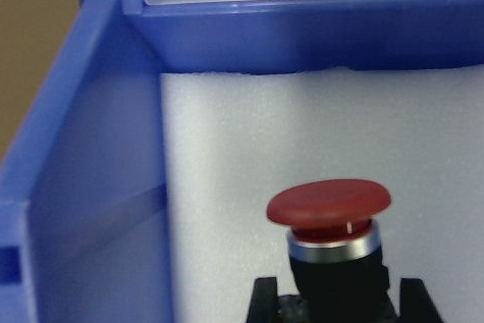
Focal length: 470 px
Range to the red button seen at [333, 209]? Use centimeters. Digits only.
14.3

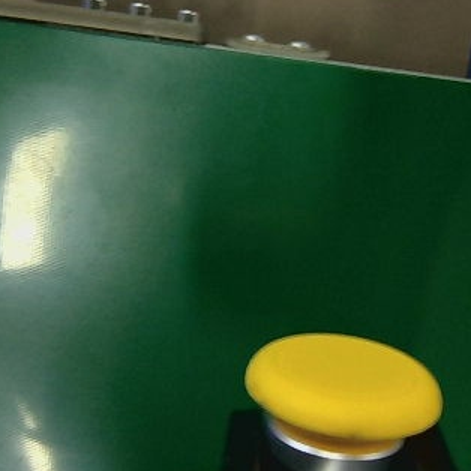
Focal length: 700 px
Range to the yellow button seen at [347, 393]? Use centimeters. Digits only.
13.3

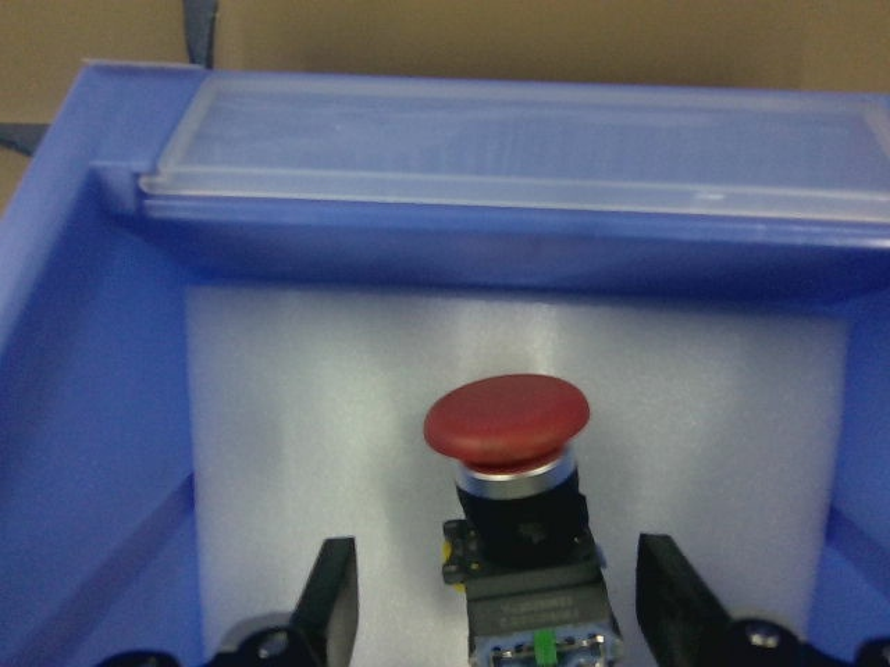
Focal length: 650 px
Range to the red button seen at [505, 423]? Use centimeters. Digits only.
14.5

